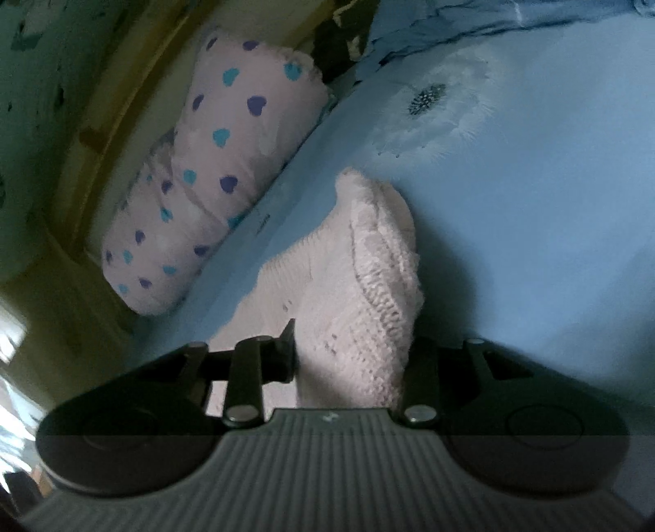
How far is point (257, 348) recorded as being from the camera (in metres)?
0.092

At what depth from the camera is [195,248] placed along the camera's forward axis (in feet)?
2.338

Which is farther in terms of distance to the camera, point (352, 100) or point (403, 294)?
point (352, 100)

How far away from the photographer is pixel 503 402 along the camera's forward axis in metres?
0.054

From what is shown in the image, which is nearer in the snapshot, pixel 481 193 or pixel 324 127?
pixel 481 193

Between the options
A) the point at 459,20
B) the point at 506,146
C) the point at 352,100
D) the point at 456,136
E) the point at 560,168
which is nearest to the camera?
the point at 560,168

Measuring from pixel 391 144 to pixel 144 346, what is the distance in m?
1.315

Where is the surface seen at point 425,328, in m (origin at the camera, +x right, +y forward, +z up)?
(0.041, 0.128, -0.032)

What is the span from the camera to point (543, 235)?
0.332 feet

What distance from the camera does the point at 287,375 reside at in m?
0.096

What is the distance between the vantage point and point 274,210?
0.534m

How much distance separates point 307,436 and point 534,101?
20.1cm

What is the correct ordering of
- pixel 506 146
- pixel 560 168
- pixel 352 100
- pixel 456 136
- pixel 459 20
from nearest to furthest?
1. pixel 560 168
2. pixel 506 146
3. pixel 456 136
4. pixel 459 20
5. pixel 352 100

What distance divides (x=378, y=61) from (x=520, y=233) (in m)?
0.565

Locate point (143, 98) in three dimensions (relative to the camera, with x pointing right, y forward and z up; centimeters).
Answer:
(-78.9, 96.3, 65.3)

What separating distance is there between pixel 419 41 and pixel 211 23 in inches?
39.43

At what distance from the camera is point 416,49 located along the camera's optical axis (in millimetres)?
393

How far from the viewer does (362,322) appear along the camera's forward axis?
91mm

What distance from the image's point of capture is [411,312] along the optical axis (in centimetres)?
9.4

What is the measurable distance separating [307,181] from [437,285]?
343mm

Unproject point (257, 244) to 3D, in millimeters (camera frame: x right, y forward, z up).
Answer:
(-124, 487, 17)

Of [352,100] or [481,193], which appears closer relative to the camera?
[481,193]

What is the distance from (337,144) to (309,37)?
36.19 inches
